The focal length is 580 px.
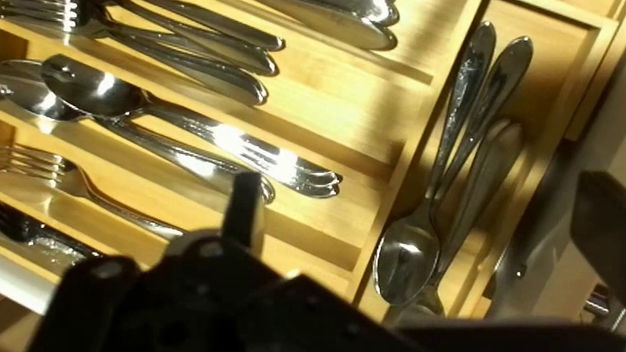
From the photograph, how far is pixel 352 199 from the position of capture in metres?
0.35

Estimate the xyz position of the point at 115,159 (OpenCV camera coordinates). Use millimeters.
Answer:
(-125, -11, 364)

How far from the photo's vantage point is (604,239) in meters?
0.15

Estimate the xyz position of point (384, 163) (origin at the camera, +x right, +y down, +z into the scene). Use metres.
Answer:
(0.042, -0.008, 0.344)

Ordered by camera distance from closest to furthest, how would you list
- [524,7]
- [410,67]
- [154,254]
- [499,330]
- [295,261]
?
1. [499,330]
2. [524,7]
3. [410,67]
4. [295,261]
5. [154,254]

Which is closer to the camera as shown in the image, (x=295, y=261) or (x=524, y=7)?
(x=524, y=7)

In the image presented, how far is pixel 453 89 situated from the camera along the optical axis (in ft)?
1.04

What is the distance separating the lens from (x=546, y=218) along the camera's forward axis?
0.29 metres

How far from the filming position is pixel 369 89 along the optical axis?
1.093 feet

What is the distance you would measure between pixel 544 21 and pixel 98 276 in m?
0.27

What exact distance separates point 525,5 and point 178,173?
22.7 cm

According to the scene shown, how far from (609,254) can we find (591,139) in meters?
0.14

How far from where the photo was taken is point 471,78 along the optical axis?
31.2 centimetres

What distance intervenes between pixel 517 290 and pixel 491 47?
12.7 centimetres

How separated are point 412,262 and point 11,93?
0.899 feet

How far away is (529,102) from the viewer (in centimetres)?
31.0

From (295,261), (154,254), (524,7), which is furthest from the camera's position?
(154,254)

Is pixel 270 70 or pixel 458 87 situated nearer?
pixel 458 87

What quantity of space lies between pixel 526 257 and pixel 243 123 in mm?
173

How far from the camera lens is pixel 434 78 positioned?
31.2 cm

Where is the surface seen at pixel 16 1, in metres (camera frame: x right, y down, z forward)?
(-0.183, -0.108, 0.350)

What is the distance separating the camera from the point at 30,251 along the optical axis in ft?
1.33

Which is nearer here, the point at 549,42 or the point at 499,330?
the point at 499,330
